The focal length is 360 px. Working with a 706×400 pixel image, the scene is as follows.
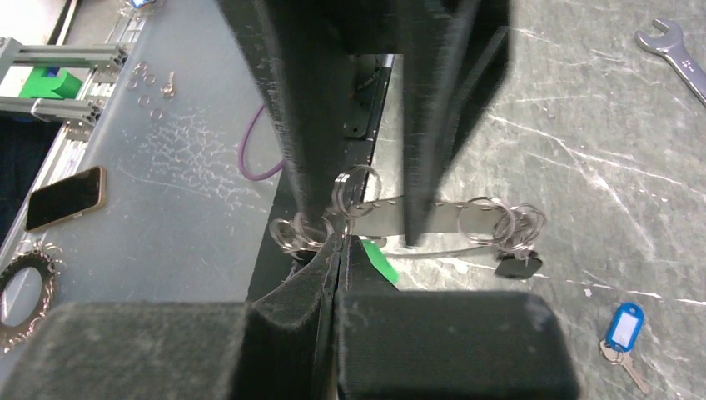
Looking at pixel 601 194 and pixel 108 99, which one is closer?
pixel 601 194

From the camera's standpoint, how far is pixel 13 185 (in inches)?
25.42

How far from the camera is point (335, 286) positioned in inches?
3.62

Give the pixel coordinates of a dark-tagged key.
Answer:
(518, 267)

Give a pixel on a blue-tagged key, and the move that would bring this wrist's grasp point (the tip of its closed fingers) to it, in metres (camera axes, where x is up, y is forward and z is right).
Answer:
(623,327), offset (-0.105, 0.193, 0.259)

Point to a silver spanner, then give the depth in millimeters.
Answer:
(678,58), 413 millimeters

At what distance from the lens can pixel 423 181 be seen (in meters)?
0.11

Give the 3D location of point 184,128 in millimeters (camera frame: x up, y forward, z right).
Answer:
(110, 569, -277)

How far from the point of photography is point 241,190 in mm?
505

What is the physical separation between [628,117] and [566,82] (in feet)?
0.26

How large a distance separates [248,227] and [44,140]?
49.2 centimetres

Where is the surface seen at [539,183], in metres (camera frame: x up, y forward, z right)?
(0.017, 0.411, 0.206)

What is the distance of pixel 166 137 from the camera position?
0.57 meters

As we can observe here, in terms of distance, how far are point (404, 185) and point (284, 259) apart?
1.188 feet

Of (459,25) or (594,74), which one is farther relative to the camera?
(594,74)

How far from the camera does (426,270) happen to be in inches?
16.17

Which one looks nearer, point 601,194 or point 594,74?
point 601,194

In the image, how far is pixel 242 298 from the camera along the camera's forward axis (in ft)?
1.48

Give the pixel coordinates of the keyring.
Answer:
(340, 195)

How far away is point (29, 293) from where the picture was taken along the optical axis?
54.3cm

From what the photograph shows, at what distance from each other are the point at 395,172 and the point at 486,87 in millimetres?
323

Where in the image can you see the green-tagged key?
(379, 260)
